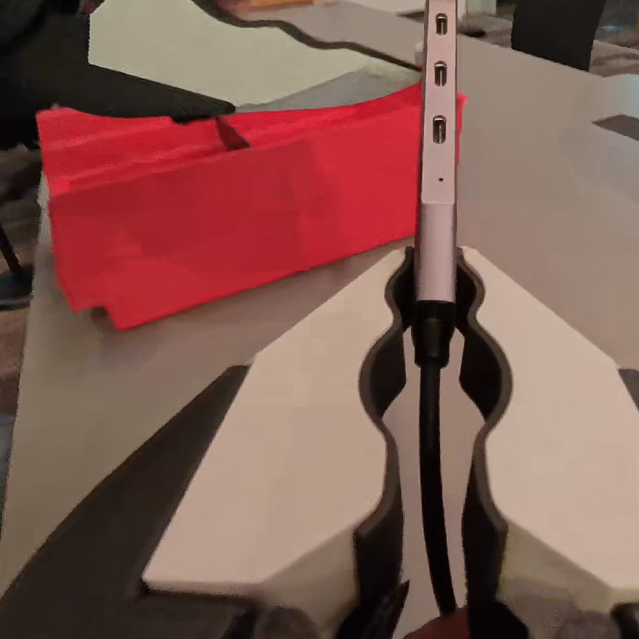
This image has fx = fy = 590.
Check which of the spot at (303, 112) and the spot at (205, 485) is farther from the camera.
The spot at (303, 112)
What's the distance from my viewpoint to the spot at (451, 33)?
14.2 cm
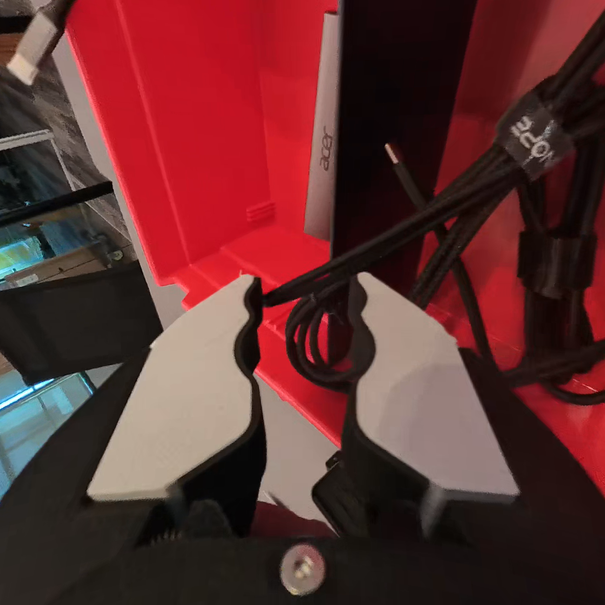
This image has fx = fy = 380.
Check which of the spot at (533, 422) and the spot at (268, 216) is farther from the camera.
The spot at (268, 216)
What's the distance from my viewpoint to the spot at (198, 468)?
6.5 cm
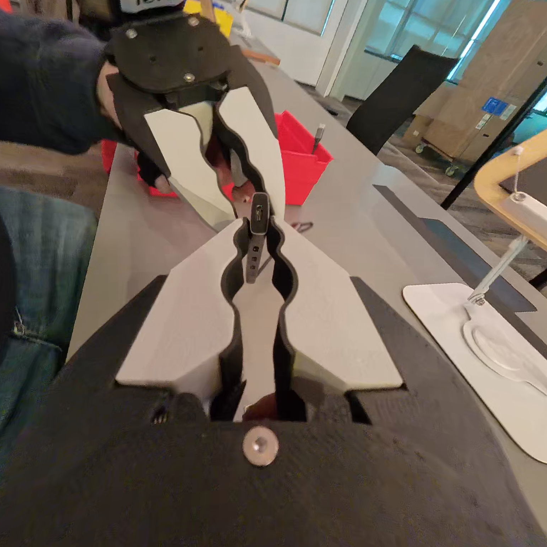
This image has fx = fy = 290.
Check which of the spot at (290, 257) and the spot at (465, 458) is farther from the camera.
The spot at (290, 257)
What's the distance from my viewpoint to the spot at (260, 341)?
30.7 cm
